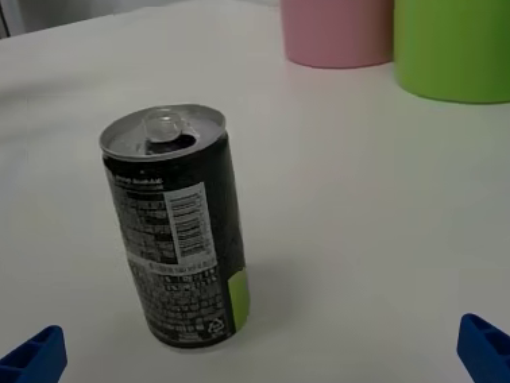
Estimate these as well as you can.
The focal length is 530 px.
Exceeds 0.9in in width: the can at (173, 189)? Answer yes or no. Yes.
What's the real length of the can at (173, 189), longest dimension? Approx. 4.4in.
